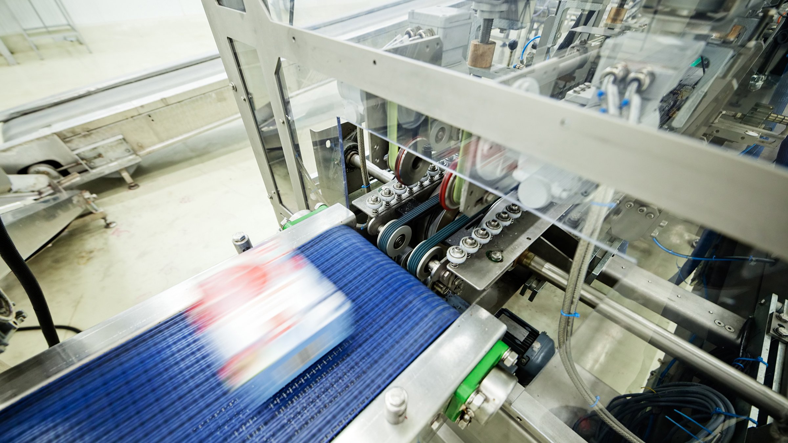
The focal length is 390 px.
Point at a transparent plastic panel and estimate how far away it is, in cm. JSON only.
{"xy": [448, 154], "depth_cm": 74.1}
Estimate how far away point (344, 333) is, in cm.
66.6
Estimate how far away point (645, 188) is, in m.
0.454
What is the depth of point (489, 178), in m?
0.663
